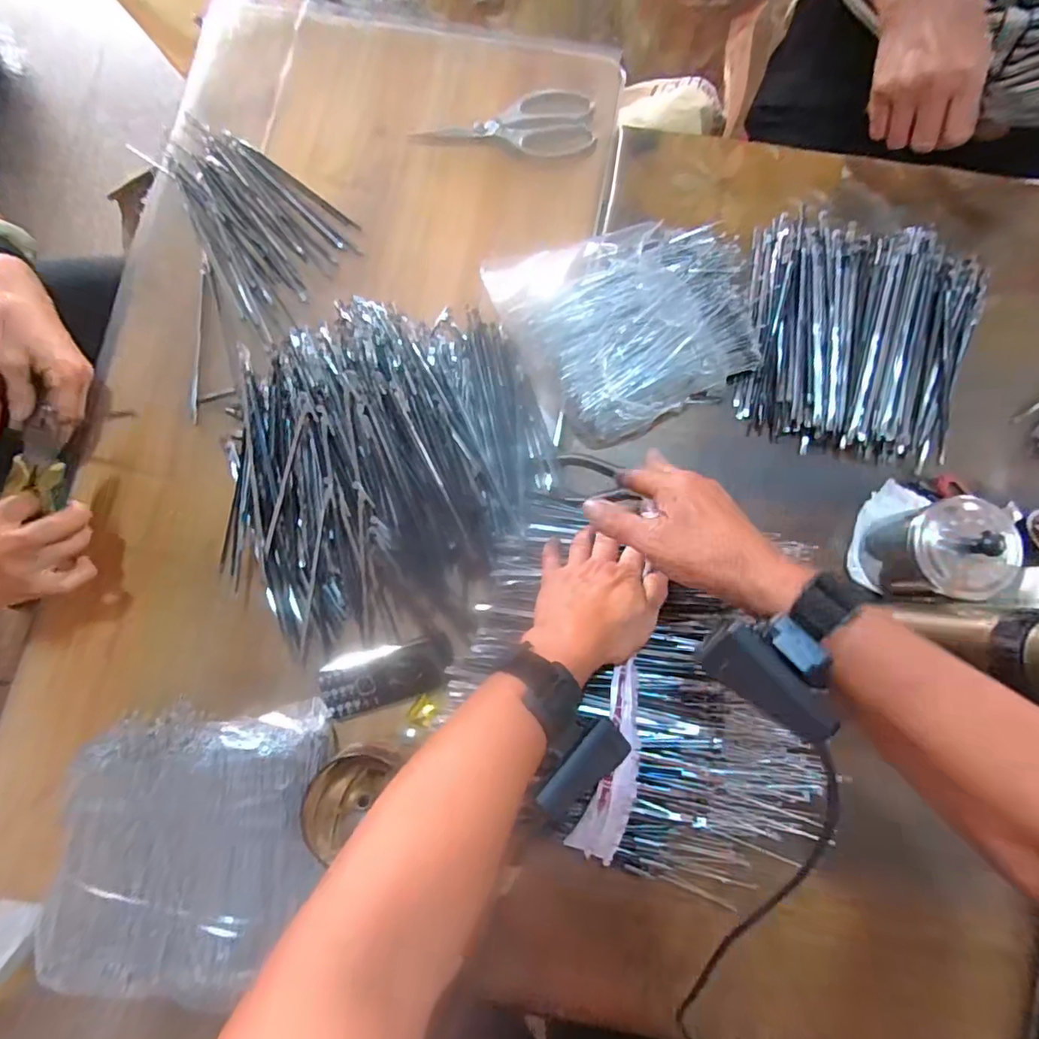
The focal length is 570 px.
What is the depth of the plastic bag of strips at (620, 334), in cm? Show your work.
Edges: (502, 328), (742, 252)
Physical size across the line of sight ≈ 24.7 cm
Size in the image = √((742 − 502)² + (328 − 252)²) = 252 px
Distance = focal length × physical size ÷ size in the image = 570 × 24.7 ÷ 252 = 55.9 cm
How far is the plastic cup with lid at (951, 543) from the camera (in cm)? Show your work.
Edges: (859, 549), (1023, 549)
Physical size across the line of sight ≈ 14.1 cm
Size in the image = 1023 − 859 = 164 px
Distance = focal length × physical size ÷ size in the image = 570 × 14.1 ÷ 164 = 49.0 cm
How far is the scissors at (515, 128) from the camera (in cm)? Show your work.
Edges: (411, 136), (594, 130)
Physical size across the line of sight ≈ 19.8 cm
Size in the image = √((594 − 411)² + (136 − 130)²) = 183 px
Distance = focal length × physical size ÷ size in the image = 570 × 19.8 ÷ 183 = 61.7 cm
